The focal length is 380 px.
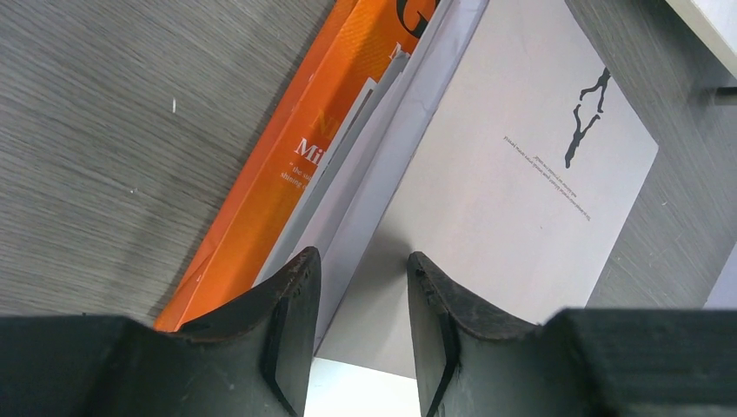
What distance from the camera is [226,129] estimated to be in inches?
8.21

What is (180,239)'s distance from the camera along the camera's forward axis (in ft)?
0.688

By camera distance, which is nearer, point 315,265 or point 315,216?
point 315,265

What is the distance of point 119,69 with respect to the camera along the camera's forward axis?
17.8 cm

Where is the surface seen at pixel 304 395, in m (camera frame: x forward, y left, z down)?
(0.109, 0.018, 0.054)

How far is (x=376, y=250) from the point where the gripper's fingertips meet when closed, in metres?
0.009

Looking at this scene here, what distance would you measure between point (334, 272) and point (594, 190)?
16.1 cm

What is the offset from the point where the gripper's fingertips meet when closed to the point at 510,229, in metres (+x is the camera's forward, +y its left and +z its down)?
(0.032, -0.071, -0.009)

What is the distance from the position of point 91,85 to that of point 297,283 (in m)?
0.153

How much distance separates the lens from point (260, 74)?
211 mm

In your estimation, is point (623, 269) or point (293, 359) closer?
point (293, 359)

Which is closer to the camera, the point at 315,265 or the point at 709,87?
the point at 315,265

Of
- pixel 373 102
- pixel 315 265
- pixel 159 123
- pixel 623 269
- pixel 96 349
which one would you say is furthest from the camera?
pixel 623 269

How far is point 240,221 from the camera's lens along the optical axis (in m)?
0.195

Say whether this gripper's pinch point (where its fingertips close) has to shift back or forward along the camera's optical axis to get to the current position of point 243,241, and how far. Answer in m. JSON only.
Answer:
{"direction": "forward", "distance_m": 0.049}

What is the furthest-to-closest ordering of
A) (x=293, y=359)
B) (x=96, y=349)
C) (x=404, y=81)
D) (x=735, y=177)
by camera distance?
(x=735, y=177) → (x=404, y=81) → (x=293, y=359) → (x=96, y=349)

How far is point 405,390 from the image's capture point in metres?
0.167

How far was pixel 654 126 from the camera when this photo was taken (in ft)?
1.451

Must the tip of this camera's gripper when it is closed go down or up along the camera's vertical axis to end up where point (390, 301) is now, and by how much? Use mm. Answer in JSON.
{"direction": "down", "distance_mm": 18}

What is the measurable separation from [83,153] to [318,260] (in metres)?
0.135

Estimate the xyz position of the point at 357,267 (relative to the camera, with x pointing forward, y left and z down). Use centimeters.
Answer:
(14.1, 0.4, 2.1)

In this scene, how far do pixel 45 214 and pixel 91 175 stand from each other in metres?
0.027

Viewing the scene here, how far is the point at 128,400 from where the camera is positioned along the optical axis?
0.036 m

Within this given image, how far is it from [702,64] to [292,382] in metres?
0.619

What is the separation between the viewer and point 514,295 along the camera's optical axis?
19.3 cm

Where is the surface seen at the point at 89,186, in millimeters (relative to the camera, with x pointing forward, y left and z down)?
(183, 137, -12)

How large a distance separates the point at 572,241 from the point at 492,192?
0.077m
